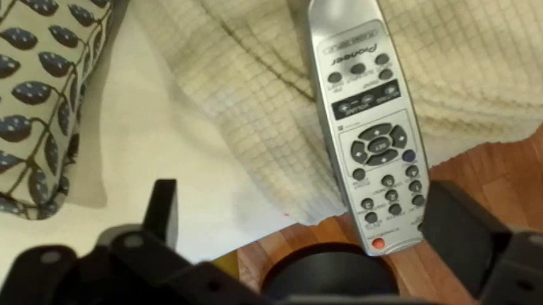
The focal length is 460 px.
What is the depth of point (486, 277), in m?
0.126
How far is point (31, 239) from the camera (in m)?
0.308
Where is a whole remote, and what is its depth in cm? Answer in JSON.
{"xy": [366, 109], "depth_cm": 23.9}
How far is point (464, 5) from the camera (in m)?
0.237
